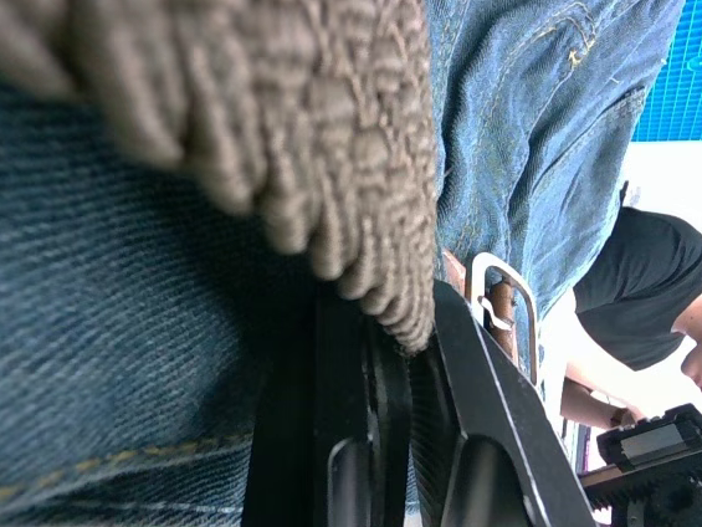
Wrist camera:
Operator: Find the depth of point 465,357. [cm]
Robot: 6.5 centimetres
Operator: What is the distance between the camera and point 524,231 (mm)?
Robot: 226 millimetres
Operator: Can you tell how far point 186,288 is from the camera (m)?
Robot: 0.071 metres
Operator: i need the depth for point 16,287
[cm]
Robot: 5.4 centimetres
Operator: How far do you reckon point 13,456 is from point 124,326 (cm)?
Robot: 1.9 centimetres
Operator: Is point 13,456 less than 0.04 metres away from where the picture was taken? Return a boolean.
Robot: false
